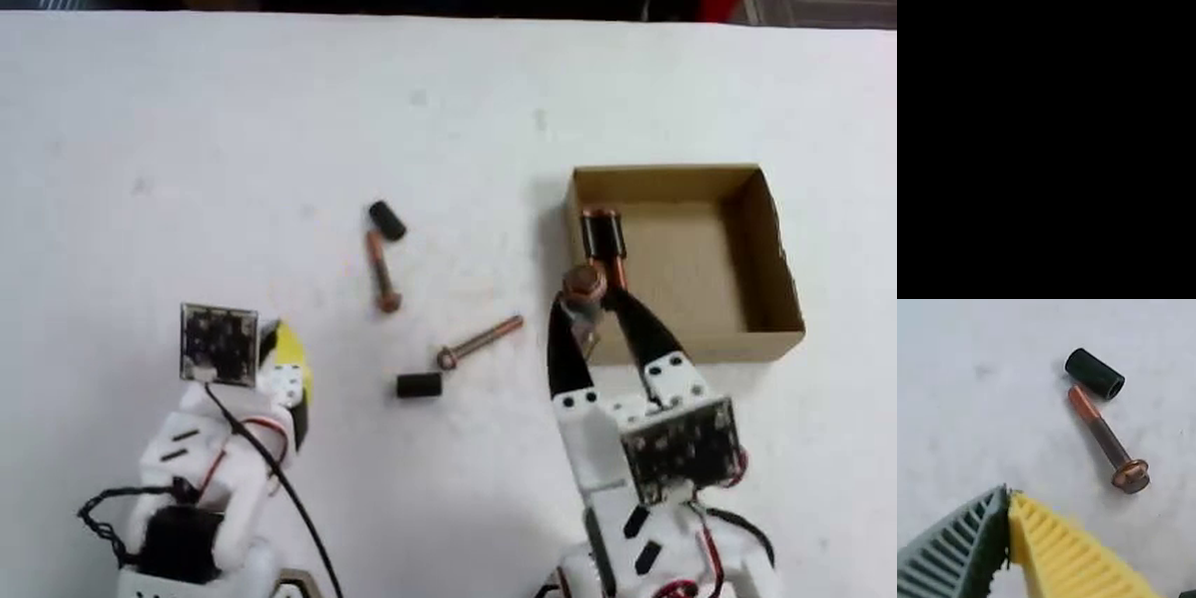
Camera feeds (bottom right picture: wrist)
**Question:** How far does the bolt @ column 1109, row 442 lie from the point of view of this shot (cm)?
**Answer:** 26.2 centimeters.

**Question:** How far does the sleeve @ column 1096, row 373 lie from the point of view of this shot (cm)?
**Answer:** 29.1 centimeters.

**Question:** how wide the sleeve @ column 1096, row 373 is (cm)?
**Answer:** 1.9 centimeters.

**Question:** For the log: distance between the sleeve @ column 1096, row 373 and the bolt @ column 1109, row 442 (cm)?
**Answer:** 5.1 centimeters.

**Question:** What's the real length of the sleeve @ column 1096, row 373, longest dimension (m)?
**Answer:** 0.039 meters.

